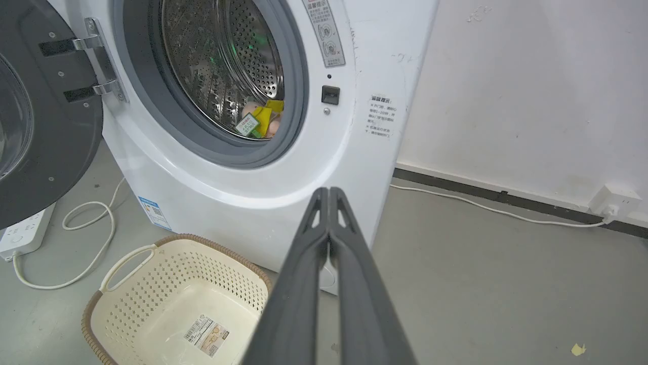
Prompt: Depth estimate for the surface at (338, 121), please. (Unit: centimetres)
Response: 32.6 centimetres

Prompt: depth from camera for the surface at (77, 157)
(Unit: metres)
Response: 0.437 metres

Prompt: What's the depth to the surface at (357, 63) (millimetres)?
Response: 260 millimetres

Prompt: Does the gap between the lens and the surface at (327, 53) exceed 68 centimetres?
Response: No

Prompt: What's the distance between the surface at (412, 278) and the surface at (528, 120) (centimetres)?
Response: 55.6 centimetres

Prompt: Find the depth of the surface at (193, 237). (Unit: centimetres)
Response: 52.6 centimetres

